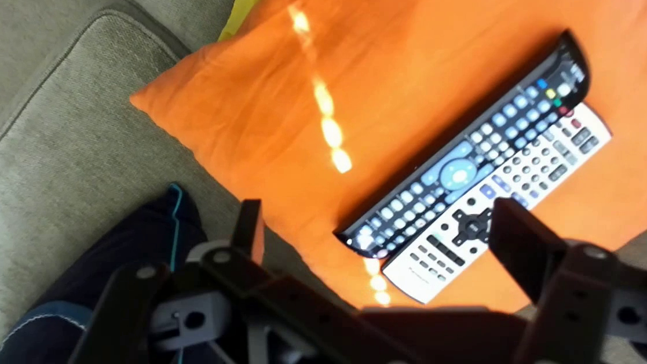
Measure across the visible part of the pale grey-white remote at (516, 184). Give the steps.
Real span ≈ 19.6 cm
Edge pixels: (399, 288), (595, 115)
Span in pixels = √((595 − 399)² + (288 − 115)²) = 261 px
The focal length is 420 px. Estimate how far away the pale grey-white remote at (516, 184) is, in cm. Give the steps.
Depth = focal length × real span ÷ span in pixels = 420 × 19.6 ÷ 261 = 31.5 cm
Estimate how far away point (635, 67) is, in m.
0.304
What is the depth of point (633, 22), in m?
0.297
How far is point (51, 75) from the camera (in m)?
0.515
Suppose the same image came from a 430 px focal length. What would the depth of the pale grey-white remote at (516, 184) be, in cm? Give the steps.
Depth = focal length × real span ÷ span in pixels = 430 × 19.6 ÷ 261 = 32.3 cm
